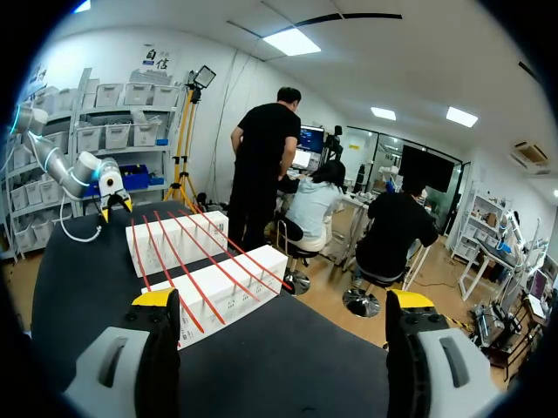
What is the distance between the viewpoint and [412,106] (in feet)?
7.821

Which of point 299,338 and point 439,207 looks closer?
point 299,338

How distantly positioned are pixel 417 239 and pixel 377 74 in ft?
8.015

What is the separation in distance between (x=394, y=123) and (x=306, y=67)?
112.34 inches

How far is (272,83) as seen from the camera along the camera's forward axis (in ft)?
8.942

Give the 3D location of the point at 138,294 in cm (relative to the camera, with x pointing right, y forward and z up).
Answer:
(-31.7, 27.8, -17.9)

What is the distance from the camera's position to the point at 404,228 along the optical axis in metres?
1.041

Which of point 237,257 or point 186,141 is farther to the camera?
point 186,141

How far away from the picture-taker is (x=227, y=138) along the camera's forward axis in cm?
255.7

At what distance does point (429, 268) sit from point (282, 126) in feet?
9.385

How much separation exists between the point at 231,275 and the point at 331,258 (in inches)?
75.92

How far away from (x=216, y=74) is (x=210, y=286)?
2844mm

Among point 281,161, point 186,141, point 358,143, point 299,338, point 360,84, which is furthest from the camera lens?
point 358,143

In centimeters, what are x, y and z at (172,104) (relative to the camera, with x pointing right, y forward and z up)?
(-114.9, 139.7, 112.6)

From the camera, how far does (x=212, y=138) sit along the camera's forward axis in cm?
236.4

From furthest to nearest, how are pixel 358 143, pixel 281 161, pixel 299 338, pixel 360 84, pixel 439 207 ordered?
pixel 358 143 → pixel 439 207 → pixel 360 84 → pixel 281 161 → pixel 299 338

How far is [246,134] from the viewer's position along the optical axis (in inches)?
47.49

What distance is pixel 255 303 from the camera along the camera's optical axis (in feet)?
1.102

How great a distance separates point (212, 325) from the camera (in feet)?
0.842

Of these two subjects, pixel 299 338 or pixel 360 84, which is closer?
pixel 299 338

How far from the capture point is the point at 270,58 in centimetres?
225.9

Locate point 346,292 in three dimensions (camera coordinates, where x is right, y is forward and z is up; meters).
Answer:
(0.575, 1.493, -0.722)

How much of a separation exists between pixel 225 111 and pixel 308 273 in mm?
2462
